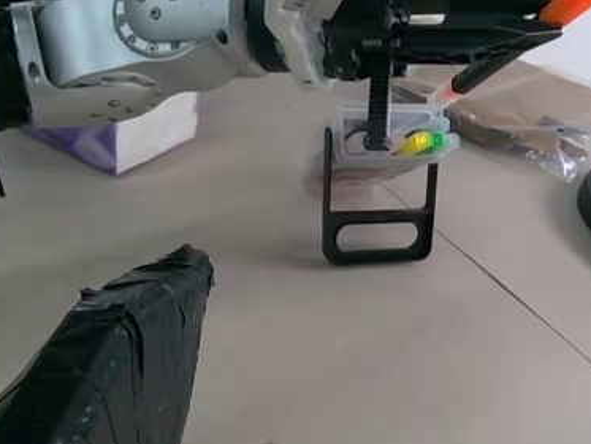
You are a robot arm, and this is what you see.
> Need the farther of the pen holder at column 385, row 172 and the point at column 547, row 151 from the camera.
My answer is the point at column 547, row 151.
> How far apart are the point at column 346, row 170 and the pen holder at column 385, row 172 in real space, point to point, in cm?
About 3.5 cm, straight-line.
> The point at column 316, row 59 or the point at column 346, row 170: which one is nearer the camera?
The point at column 316, row 59 is closer.
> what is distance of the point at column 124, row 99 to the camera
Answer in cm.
It's 31.8 cm away.
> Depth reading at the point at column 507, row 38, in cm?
It's 27.1 cm away.
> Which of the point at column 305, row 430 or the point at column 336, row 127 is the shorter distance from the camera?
The point at column 305, row 430, by the look of it.
